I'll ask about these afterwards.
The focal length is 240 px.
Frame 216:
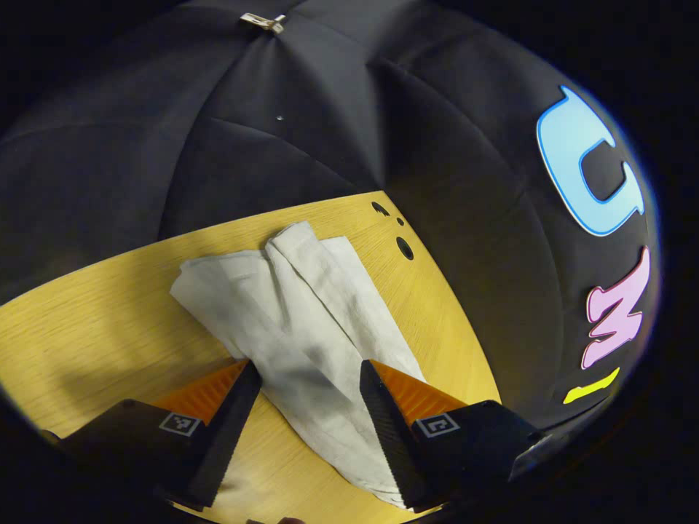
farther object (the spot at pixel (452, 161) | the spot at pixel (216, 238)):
The spot at pixel (452, 161).
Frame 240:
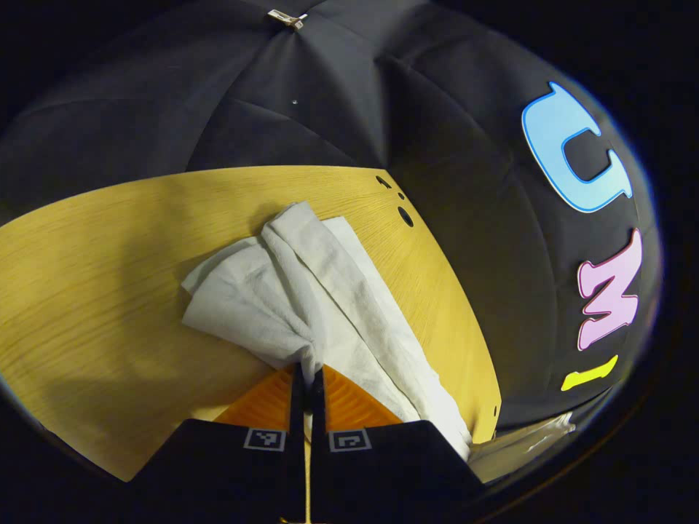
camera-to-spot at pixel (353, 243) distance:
26.1 cm.
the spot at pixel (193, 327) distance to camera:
9.6 cm.
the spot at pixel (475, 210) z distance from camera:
51.9 cm.
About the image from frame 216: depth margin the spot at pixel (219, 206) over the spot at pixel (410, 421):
41.9 cm.
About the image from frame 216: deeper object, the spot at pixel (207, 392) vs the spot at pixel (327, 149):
The spot at pixel (327, 149).
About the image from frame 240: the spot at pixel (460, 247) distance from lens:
60.7 cm.
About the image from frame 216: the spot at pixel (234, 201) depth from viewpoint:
50.2 cm.
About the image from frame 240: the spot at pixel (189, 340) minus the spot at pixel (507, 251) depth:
-40.8 cm.
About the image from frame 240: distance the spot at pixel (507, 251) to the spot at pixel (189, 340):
64.4 cm.
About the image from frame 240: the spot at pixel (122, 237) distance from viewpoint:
8.4 cm.
